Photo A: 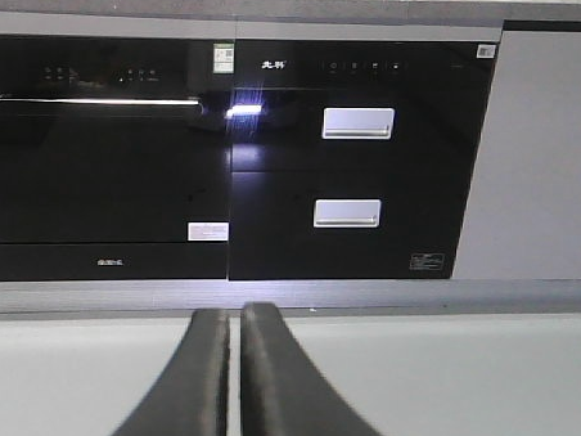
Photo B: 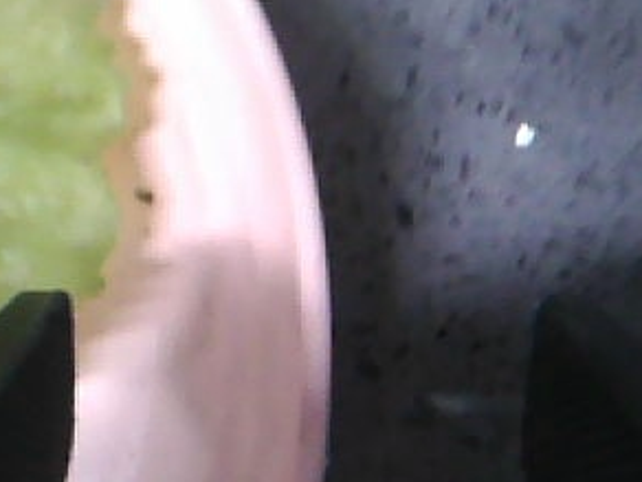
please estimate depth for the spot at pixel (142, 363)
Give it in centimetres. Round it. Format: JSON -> {"estimate_cm": 15}
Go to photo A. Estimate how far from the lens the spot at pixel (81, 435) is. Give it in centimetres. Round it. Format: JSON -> {"estimate_cm": 127}
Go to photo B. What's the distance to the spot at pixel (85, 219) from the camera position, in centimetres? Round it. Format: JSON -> {"estimate_cm": 15}
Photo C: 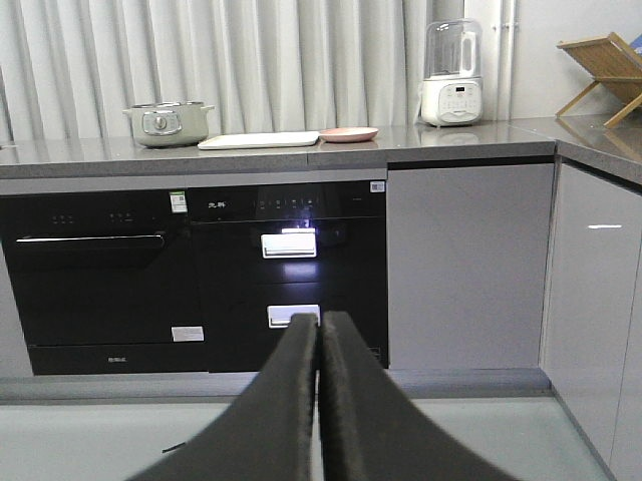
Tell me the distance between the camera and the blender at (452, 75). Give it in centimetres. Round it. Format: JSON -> {"estimate_cm": 177}
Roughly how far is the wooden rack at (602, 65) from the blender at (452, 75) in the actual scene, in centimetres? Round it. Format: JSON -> {"estimate_cm": 50}
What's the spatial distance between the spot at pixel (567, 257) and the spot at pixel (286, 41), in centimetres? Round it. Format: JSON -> {"estimate_cm": 126}
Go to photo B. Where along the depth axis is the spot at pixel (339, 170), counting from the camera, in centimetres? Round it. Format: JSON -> {"estimate_cm": 16}
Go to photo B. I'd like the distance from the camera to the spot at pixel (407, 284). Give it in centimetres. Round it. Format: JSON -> {"estimate_cm": 15}
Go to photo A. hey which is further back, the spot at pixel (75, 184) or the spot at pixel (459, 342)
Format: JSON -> {"estimate": "spot at pixel (459, 342)"}
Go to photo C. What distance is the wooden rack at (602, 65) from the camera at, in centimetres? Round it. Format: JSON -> {"estimate_cm": 172}
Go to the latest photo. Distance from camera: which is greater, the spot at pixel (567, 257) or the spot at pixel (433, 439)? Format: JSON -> {"estimate": "spot at pixel (567, 257)"}
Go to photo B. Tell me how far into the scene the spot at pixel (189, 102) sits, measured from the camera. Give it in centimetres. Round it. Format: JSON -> {"estimate_cm": 15}
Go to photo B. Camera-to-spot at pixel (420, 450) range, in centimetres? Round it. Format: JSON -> {"estimate_cm": 15}
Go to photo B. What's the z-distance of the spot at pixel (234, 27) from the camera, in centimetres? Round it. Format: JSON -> {"estimate_cm": 14}
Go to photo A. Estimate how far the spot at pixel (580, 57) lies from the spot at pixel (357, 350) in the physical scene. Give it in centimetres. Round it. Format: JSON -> {"estimate_cm": 85}
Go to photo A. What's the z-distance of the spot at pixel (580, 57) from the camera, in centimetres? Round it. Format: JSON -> {"estimate_cm": 149}
